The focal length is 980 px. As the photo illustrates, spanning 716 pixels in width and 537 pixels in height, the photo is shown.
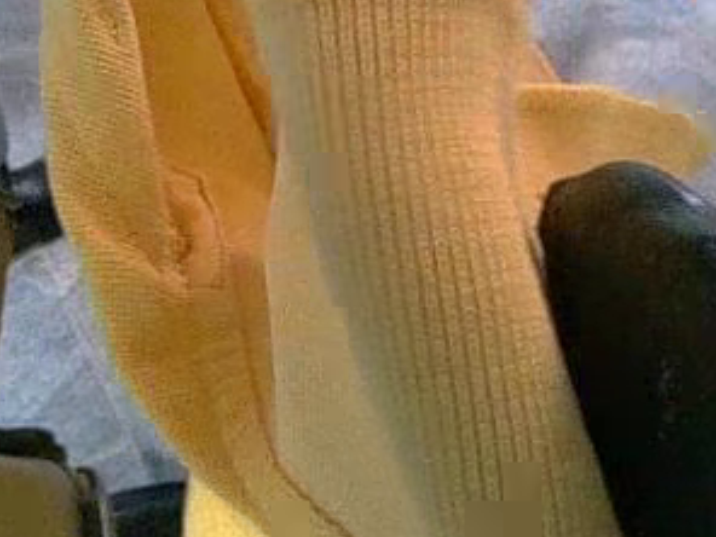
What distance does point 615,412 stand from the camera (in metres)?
0.08

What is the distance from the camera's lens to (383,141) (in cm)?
7.0

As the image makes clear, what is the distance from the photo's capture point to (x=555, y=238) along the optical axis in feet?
0.29

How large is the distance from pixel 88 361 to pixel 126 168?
71.1 centimetres

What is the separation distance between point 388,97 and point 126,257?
0.05 metres

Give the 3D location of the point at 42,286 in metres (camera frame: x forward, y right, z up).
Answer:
(0.807, -0.267, -0.015)

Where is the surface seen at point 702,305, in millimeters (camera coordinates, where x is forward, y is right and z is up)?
(72, 24, -2)

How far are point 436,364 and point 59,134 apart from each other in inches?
2.50

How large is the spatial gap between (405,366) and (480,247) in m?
0.01

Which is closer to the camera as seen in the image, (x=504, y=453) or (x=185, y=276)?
(x=504, y=453)

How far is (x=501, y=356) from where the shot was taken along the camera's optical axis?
72 mm

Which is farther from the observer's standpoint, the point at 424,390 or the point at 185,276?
the point at 185,276

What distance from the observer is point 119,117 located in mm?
113

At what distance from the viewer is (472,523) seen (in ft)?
0.24

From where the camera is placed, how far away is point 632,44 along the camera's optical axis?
0.86 meters

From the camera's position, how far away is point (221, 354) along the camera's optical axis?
0.12 m

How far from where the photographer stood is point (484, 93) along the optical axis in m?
0.07

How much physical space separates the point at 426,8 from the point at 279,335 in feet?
0.11

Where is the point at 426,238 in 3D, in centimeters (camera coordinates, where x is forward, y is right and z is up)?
(7.1, 0.5, 0.2)

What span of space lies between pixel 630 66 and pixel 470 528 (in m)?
0.84
